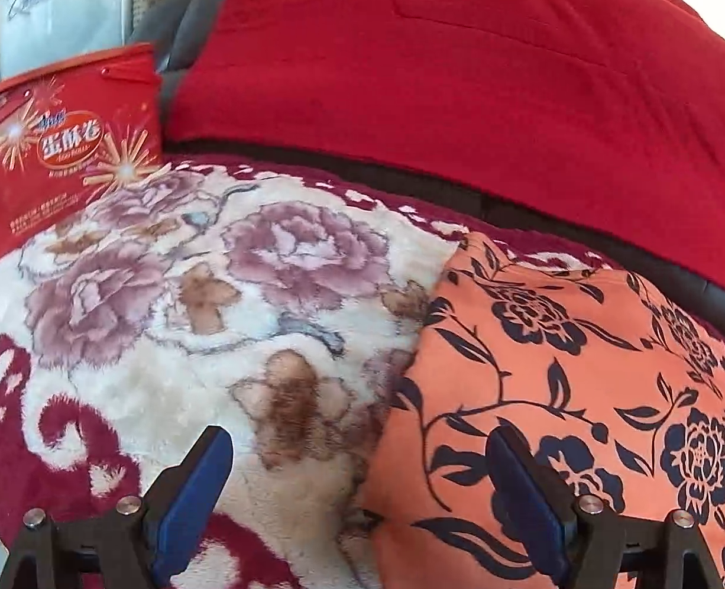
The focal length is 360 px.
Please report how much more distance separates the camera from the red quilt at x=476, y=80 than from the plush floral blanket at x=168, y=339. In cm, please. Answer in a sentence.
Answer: Seen from the camera, the red quilt at x=476, y=80 lies further off than the plush floral blanket at x=168, y=339 by about 20 cm.
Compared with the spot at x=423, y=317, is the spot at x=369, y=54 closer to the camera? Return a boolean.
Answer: False
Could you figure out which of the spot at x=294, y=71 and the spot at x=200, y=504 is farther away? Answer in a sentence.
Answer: Between the spot at x=294, y=71 and the spot at x=200, y=504, the one lying at greater depth is the spot at x=294, y=71.
